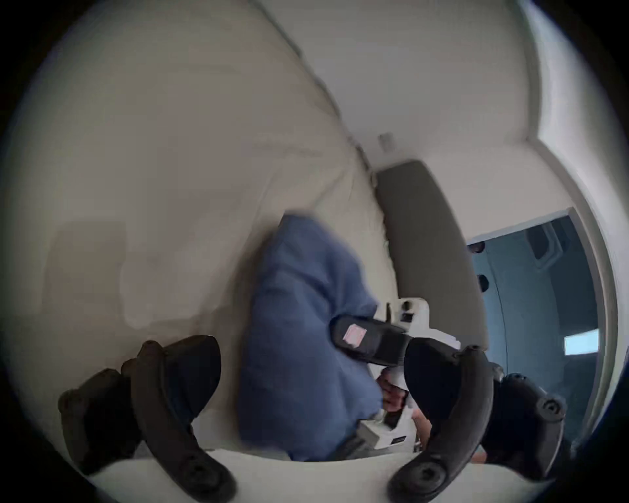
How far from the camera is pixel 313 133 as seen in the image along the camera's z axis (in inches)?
12.46

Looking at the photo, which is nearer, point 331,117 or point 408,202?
point 331,117

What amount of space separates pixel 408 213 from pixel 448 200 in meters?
0.387

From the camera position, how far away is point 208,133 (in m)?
0.098

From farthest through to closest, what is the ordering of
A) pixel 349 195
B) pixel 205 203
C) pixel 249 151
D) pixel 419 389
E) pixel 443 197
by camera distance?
pixel 443 197
pixel 349 195
pixel 249 151
pixel 205 203
pixel 419 389

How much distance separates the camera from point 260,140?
0.154 meters

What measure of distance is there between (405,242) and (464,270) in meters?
0.401

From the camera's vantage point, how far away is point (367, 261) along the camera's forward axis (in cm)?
44.7

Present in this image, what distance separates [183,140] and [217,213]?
2.08 inches

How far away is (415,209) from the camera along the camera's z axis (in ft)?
3.722

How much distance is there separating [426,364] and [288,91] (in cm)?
41.3

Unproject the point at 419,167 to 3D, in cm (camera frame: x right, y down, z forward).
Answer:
(85.4, -69.7, 126.8)

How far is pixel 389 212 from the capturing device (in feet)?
4.039

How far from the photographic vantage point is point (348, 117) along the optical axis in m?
1.090

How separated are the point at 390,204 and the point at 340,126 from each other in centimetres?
68.9

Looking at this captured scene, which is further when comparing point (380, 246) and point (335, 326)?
point (380, 246)

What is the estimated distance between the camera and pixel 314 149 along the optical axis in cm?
29.7

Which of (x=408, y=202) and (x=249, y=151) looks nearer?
(x=249, y=151)

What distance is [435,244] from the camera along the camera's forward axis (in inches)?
37.74

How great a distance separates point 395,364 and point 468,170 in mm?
1738

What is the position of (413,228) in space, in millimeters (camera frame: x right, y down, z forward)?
(630, -153, 1080)

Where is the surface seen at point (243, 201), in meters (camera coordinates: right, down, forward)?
(-0.051, -0.036, 0.123)

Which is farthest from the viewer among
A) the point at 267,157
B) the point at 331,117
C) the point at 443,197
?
the point at 443,197
